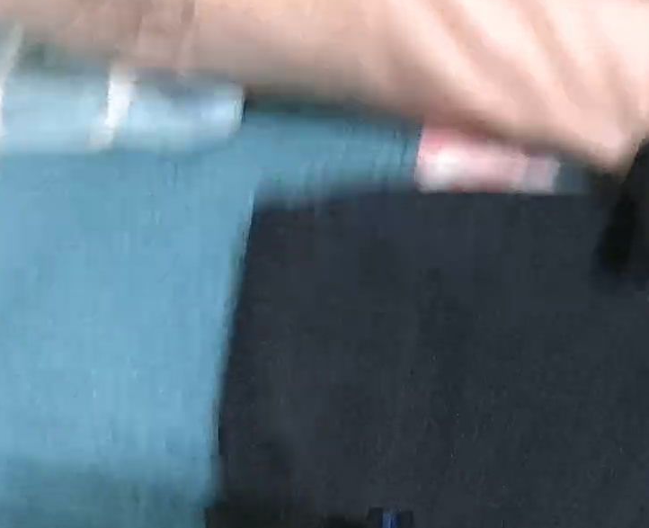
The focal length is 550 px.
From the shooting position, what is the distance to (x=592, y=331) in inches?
6.98

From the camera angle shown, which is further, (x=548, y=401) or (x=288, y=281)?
(x=288, y=281)

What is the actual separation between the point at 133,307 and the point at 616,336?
17.9 centimetres

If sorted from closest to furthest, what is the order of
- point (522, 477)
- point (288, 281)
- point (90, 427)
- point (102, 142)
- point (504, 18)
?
point (522, 477)
point (90, 427)
point (288, 281)
point (504, 18)
point (102, 142)

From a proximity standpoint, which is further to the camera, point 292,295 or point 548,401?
point 292,295

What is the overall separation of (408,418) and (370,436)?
1.3cm

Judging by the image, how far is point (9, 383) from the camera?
18.2 cm

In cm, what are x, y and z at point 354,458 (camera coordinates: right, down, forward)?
(0.8, 5.4, 14.8)

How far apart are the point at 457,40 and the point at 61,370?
0.731ft

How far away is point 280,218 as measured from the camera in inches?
8.57

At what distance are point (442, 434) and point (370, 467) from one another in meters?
0.024

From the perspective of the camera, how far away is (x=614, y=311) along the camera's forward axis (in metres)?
0.183

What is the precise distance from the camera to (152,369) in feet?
0.600

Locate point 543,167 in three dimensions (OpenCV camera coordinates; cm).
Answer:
(10.9, -5.3, 26.7)

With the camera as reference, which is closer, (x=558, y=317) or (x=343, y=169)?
(x=558, y=317)

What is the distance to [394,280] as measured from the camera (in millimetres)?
197

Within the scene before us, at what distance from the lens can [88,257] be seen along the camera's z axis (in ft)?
0.760

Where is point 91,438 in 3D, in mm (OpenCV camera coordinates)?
(-78, 53, 163)

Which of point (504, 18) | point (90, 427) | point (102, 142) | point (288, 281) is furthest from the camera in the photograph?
point (102, 142)

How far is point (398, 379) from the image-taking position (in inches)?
6.59

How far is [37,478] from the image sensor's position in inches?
6.00

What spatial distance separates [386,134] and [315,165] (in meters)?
0.047

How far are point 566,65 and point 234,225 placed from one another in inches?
6.87
